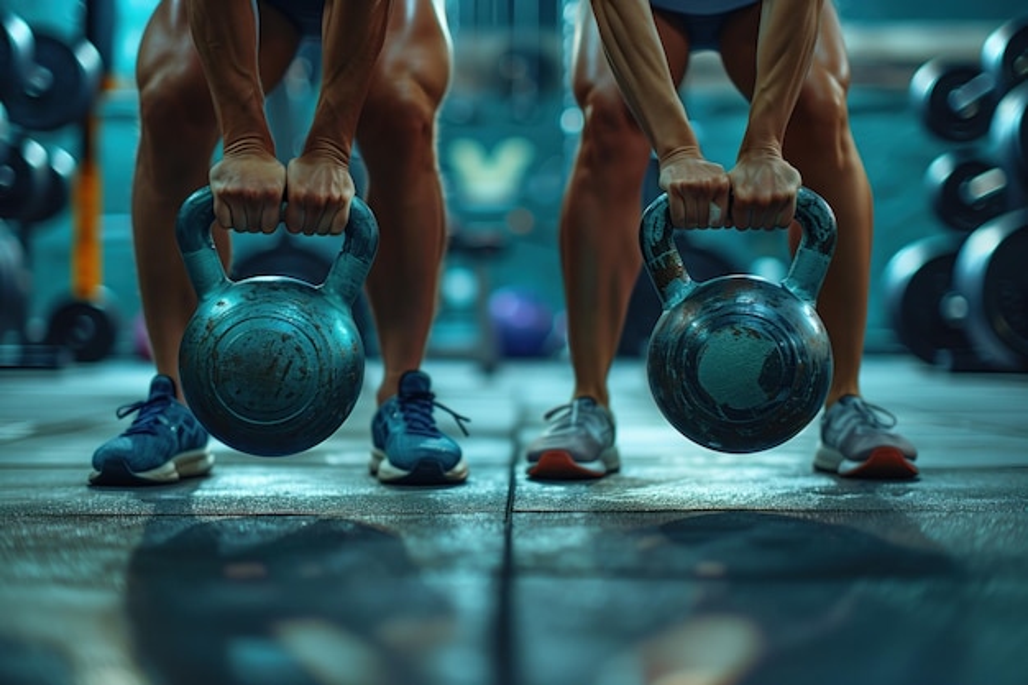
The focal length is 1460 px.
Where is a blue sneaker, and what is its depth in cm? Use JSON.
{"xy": [155, 442], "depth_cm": 174.3}
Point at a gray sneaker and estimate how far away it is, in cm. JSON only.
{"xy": [862, 442], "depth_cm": 180.1}
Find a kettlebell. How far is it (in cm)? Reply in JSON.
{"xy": [271, 342], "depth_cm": 148.5}
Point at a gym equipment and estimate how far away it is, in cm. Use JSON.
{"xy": [741, 340], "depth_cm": 149.2}
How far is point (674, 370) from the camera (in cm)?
152.1
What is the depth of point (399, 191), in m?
1.836
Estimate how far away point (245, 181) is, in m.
1.535
